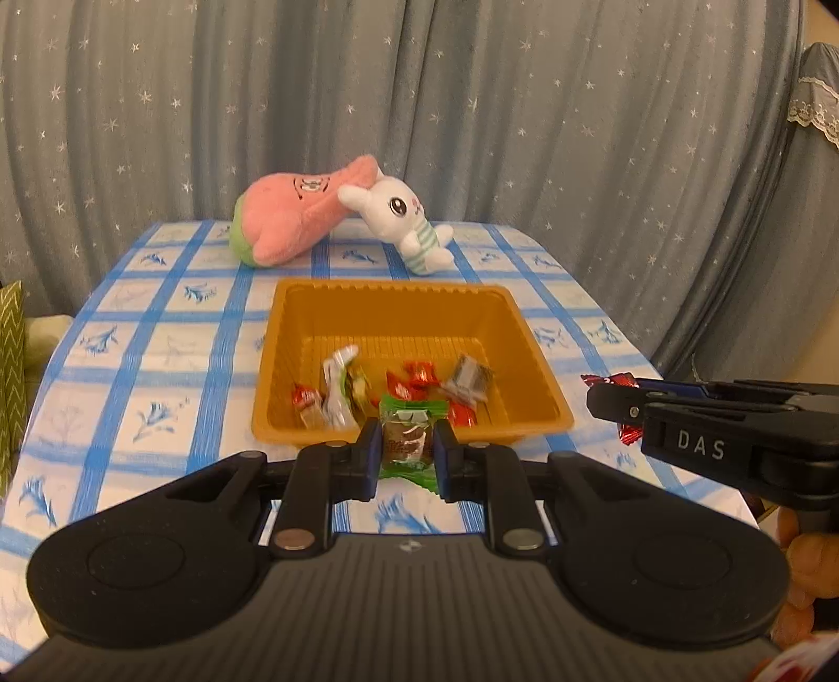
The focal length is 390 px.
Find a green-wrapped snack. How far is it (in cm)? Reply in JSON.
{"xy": [409, 438], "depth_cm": 14.9}
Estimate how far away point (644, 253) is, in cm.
103.3
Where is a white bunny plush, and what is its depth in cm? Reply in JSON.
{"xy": [404, 223], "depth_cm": 53.4}
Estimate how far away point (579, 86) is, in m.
0.688
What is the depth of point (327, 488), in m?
0.078
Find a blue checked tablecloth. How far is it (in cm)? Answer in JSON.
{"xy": [157, 367], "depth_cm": 37.5}
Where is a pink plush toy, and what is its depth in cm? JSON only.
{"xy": [294, 215], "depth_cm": 51.0}
